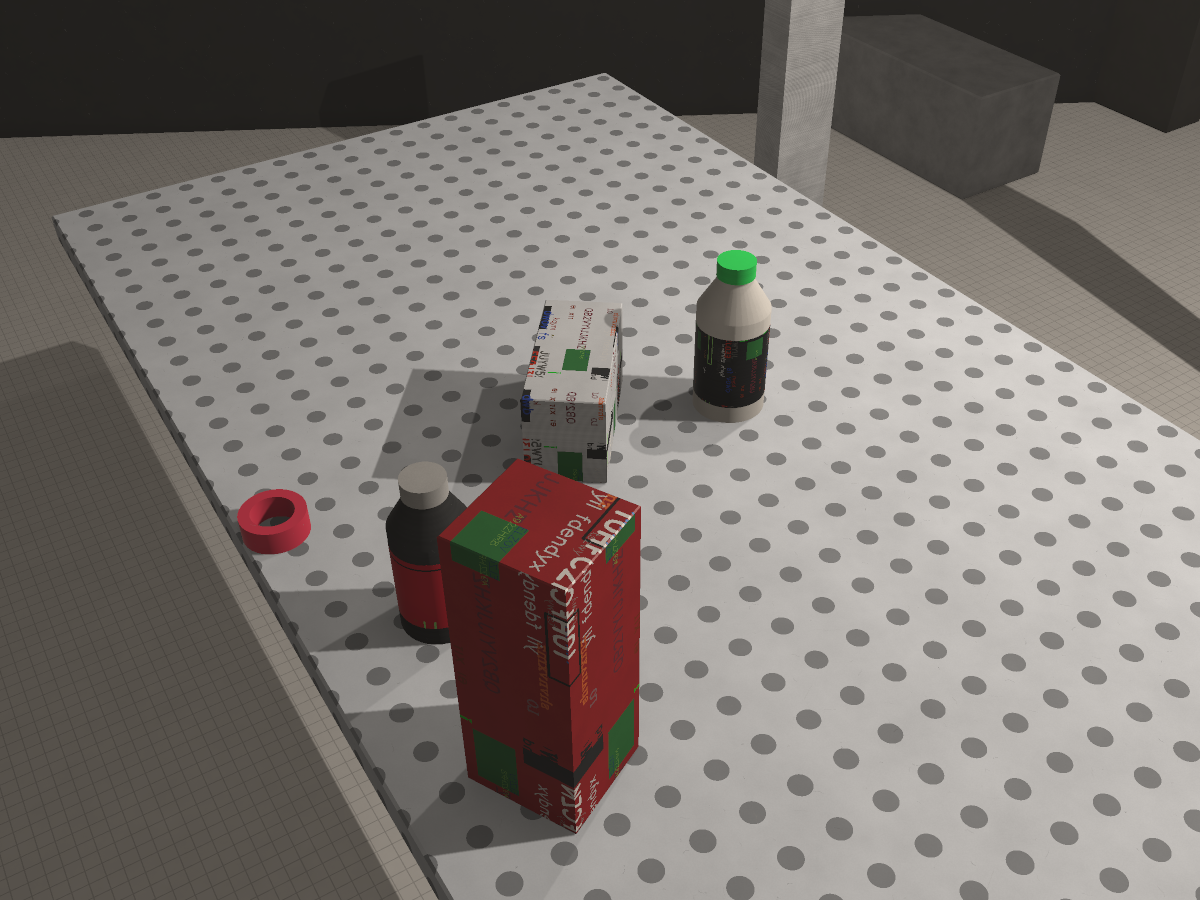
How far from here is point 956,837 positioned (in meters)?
0.699

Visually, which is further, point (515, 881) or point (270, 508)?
point (270, 508)

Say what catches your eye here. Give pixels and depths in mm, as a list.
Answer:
- box [545,638]: 611 mm

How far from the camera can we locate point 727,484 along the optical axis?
0.938 m

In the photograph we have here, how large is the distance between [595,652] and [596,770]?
96 mm

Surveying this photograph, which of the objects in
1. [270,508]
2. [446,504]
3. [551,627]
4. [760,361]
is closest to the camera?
[551,627]

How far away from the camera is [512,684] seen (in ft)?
2.135

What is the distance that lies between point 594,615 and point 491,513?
7.2 cm

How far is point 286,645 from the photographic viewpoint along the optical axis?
182.7cm

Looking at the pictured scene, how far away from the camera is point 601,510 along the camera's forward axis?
62.5cm

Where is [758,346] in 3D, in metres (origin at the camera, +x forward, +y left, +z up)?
(0.957, -0.122, 0.080)

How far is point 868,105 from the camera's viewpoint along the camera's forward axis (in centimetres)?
301.6

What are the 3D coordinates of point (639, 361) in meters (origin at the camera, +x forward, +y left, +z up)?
(1.064, -0.034, 0.076)

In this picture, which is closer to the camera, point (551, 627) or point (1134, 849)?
point (551, 627)

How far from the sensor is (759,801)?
2.361 feet

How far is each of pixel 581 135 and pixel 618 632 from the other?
2.885 ft

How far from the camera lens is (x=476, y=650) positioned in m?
0.651

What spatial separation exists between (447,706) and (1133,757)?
41.4 cm
